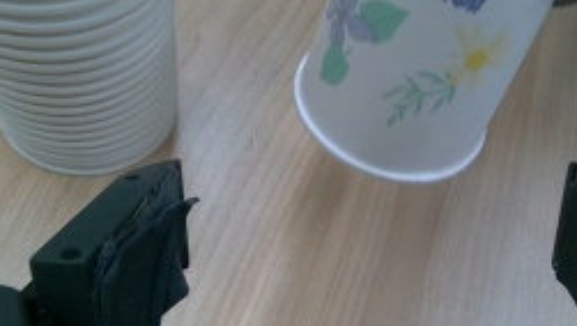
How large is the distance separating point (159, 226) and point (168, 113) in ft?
0.44

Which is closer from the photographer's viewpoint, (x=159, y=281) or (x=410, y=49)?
(x=159, y=281)

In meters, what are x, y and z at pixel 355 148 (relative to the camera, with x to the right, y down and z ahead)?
(0.021, -0.005, 0.157)

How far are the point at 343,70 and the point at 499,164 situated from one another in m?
0.14

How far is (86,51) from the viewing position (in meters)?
0.15

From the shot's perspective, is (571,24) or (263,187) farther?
(571,24)

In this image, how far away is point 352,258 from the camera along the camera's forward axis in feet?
0.68

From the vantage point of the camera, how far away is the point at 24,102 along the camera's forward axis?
0.17 metres

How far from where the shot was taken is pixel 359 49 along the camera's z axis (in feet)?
0.45

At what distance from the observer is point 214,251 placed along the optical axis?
0.20 metres

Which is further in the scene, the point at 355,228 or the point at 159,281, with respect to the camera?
the point at 355,228

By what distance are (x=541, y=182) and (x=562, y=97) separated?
0.213 feet

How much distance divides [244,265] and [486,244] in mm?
110

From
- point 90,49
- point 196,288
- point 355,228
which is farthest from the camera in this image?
point 355,228

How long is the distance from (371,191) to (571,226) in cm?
14.6

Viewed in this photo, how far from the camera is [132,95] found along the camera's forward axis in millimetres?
181

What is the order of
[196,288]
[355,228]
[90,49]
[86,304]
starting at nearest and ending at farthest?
[86,304] → [90,49] → [196,288] → [355,228]

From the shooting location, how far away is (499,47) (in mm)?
126

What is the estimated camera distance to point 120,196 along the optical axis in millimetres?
84

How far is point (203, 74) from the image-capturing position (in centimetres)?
24.3

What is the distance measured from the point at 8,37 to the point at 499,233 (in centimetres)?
20.5

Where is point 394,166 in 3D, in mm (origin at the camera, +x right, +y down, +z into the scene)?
(34, 1, 156)

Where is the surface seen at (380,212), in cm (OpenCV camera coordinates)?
(4.1, 2.2, 22.1)
